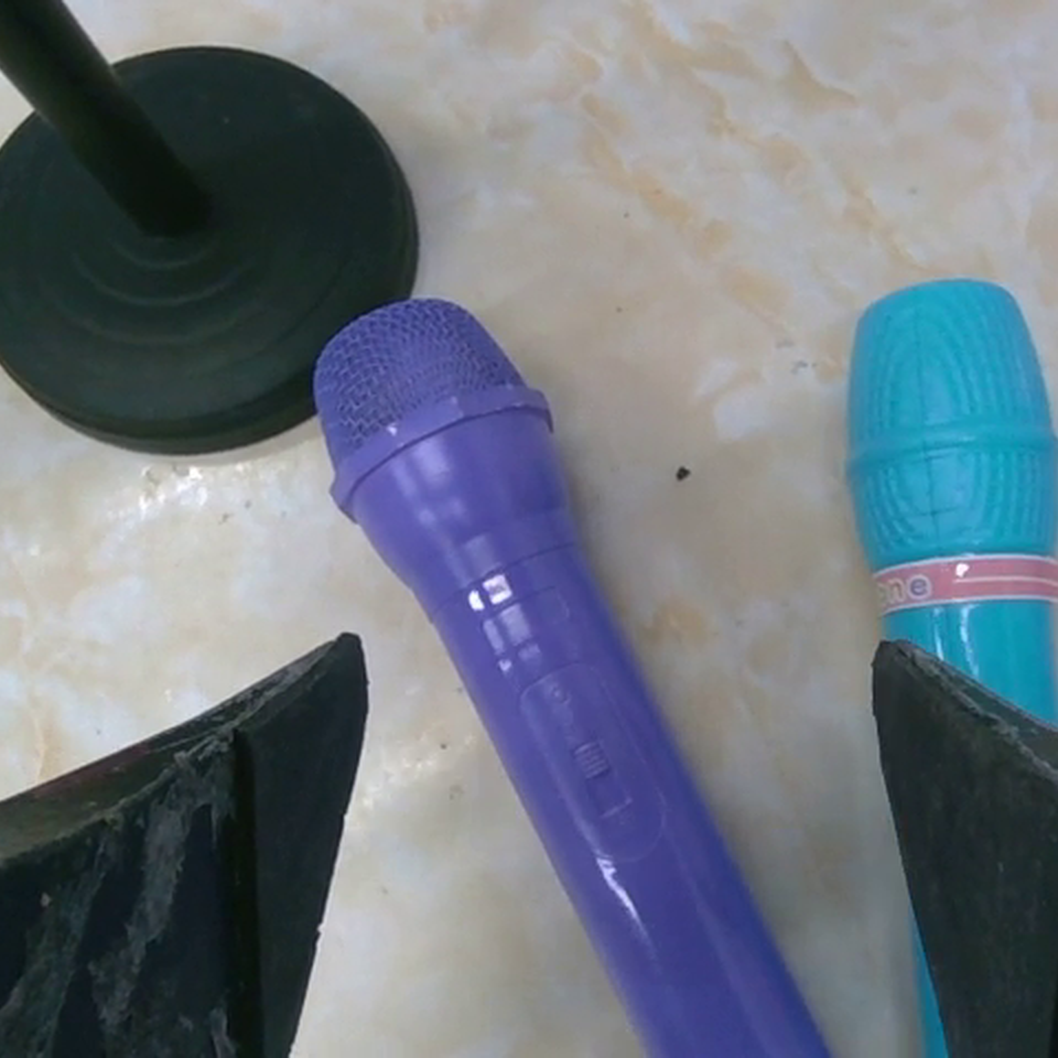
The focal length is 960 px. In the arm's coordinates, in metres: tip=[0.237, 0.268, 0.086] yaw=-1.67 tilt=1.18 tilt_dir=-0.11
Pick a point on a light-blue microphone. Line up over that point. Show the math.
Light-blue microphone: at (955, 463)
Where the gripper would land: (615, 702)
Offset right in the picture ~ 0.068 m
Offset up in the picture ~ 0.046 m
Picture right, in the arm's axes = (cos(yaw), sin(yaw)) = (cos(-1.67), sin(-1.67)) = (-0.099, -0.995)
Picture up, in the arm's axes = (-sin(yaw), cos(yaw)) = (0.995, -0.099)
Move = offset right * picture right + offset up * picture up = 0.068 * (-0.099, -0.995) + 0.046 * (0.995, -0.099) = (0.039, -0.072) m
Goal = tip + move = (0.237, 0.268) + (0.039, -0.072) = (0.276, 0.196) m
Distance to move = sqrt(0.039**2 + (-0.072)**2) = 0.082 m
Lined up already (within 0.02 m)? 0.082 >= 0.02, so no
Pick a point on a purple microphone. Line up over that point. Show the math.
Purple microphone: at (558, 706)
Where the gripper would land: (615, 702)
Offset right in the picture ~ -0.011 m
Offset up in the picture ~ -0.001 m
Picture right, in the arm's axes = (cos(yaw), sin(yaw)) = (cos(-1.67), sin(-1.67)) = (-0.099, -0.995)
Picture up, in the arm's axes = (-sin(yaw), cos(yaw)) = (0.995, -0.099)
Move = offset right * picture right + offset up * picture up = -0.011 * (-0.099, -0.995) + (-0.001) * (0.995, -0.099) = (0.000, 0.011) m
Goal = tip + move = (0.237, 0.268) + (0.000, 0.011) = (0.237, 0.279) m
Distance to move = sqrt(0.000**2 + 0.011**2) = 0.011 m
Lined up already (within 0.02 m)? 0.011 < 0.02, so yes
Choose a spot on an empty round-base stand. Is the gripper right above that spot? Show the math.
Empty round-base stand: at (184, 243)
Where the gripper would land: (615, 702)
Offset right in the picture ~ -0.104 m
Offset up in the picture ~ 0.110 m
Picture right, in the arm's axes = (cos(yaw), sin(yaw)) = (cos(-1.67), sin(-1.67)) = (-0.099, -0.995)
Picture up, in the arm's axes = (-sin(yaw), cos(yaw)) = (0.995, -0.099)
Move = offset right * picture right + offset up * picture up = -0.104 * (-0.099, -0.995) + 0.110 * (0.995, -0.099) = (0.120, 0.093) m
Goal = tip + move = (0.237, 0.268) + (0.120, 0.093) = (0.357, 0.361) m
Distance to move = sqrt(0.120**2 + 0.093**2) = 0.152 m
Lined up (within 0.02 m)? 0.152 >= 0.02, so no
